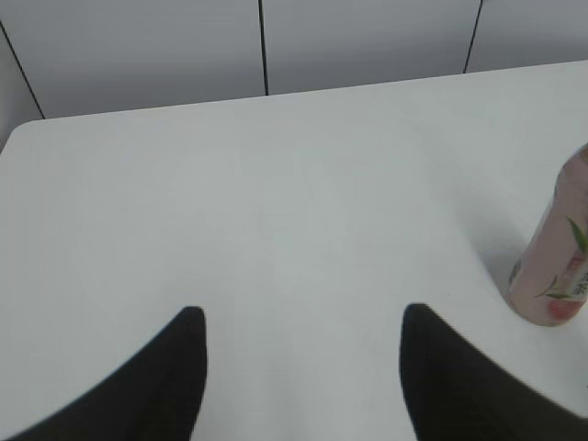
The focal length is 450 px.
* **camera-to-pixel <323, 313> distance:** 16.7 inches.
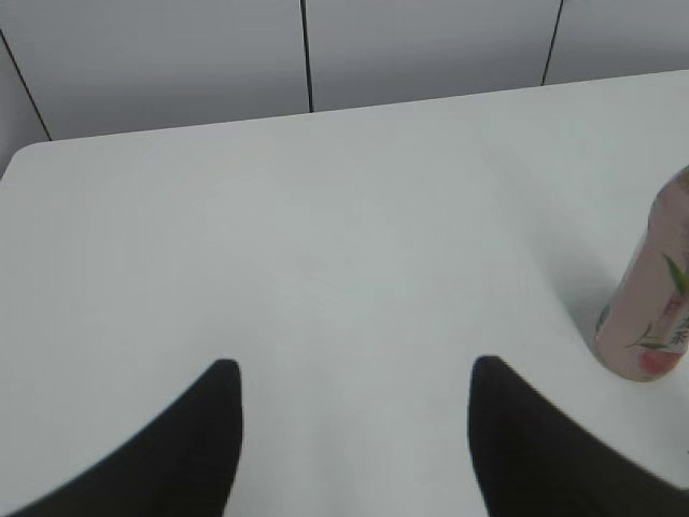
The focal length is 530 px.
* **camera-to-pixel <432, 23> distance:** 28.6 inches.
